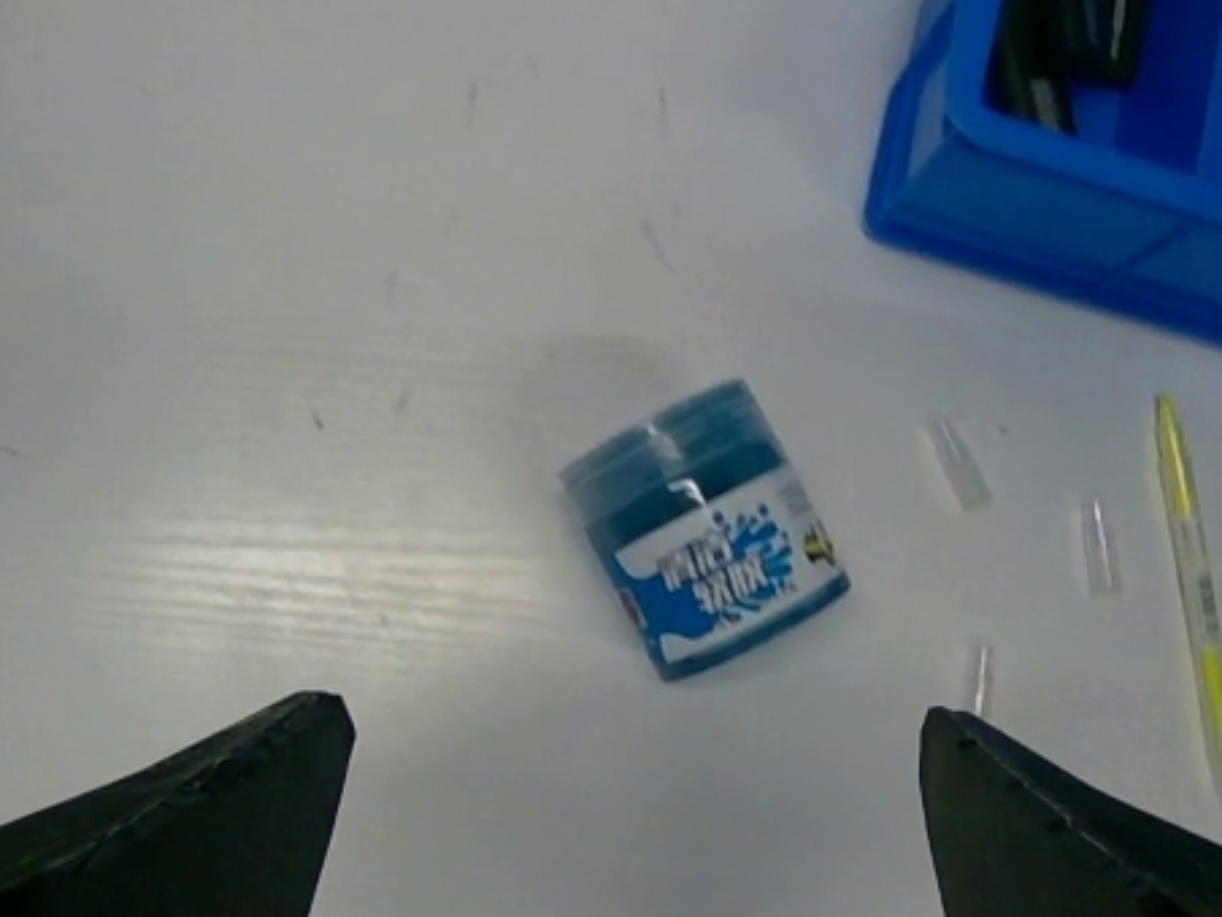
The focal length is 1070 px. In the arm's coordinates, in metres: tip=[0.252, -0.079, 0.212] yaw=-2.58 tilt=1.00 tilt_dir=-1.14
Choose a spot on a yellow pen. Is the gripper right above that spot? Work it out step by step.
Yellow pen: pixel (1171, 444)
Where the gripper would land: (539, 719)
Gap right in the image ≈ 0.223 m
Gap up in the image ≈ 0.099 m
Image right, in the arm's axes = (cos(yaw), sin(yaw)) = (cos(-2.58), sin(-2.58)) = (-0.846, -0.533)
Image up, in the arm's axes = (-sin(yaw), cos(yaw)) = (0.533, -0.846)
Move = gap right × image right + gap up × image up = 0.223 × (-0.846, -0.533) + 0.099 × (0.533, -0.846) = (-0.136, -0.203) m
New position = tip + move = (0.252, -0.079) + (-0.136, -0.203) = (0.116, -0.282) m
Length of the move = √((-0.136)² + (-0.203)²) = 0.244 m
Lined up (within 0.02 m)? 0.244 ≥ 0.02, so no
